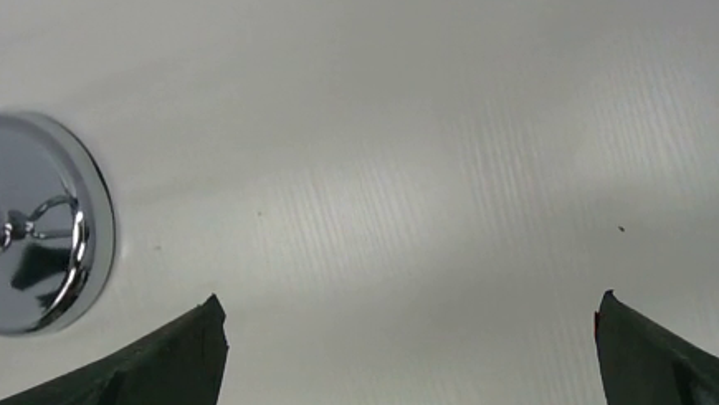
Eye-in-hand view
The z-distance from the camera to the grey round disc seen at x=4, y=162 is 405 mm.
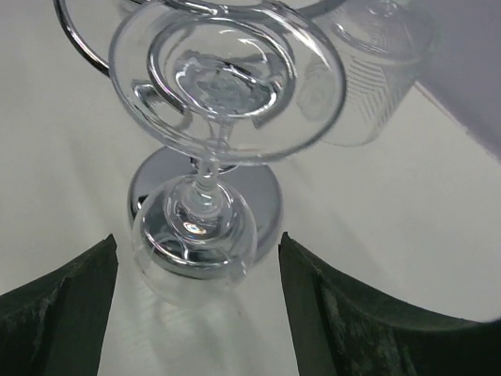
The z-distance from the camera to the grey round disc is 349 mm.
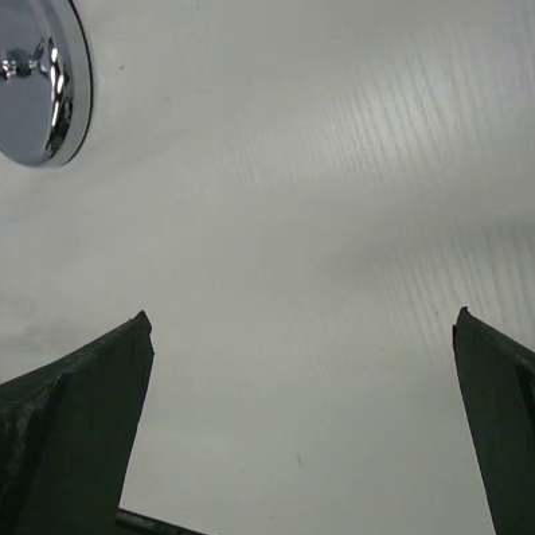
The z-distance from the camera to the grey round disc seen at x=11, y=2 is 336 mm.
